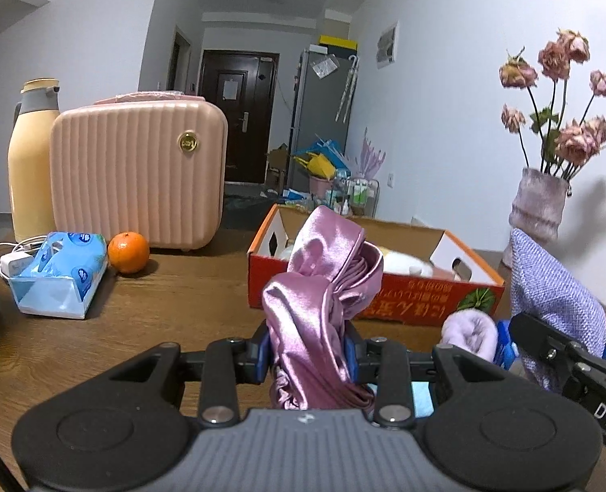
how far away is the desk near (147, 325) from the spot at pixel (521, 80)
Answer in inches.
23.9 inches

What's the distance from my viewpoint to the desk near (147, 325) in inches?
11.3 inches

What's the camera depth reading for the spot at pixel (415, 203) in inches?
61.8 inches

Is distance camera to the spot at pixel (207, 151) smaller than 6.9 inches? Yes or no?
no

